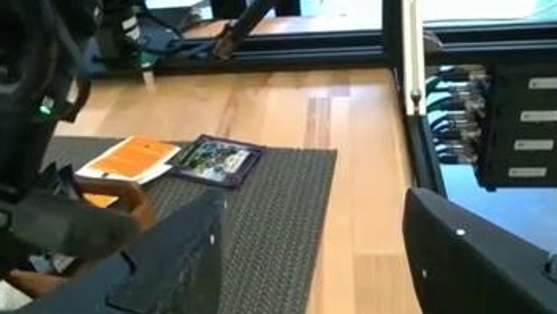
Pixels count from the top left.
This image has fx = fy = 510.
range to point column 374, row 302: 36.0 centimeters
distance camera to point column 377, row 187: 45.6 centimeters
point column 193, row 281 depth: 8.8 centimeters
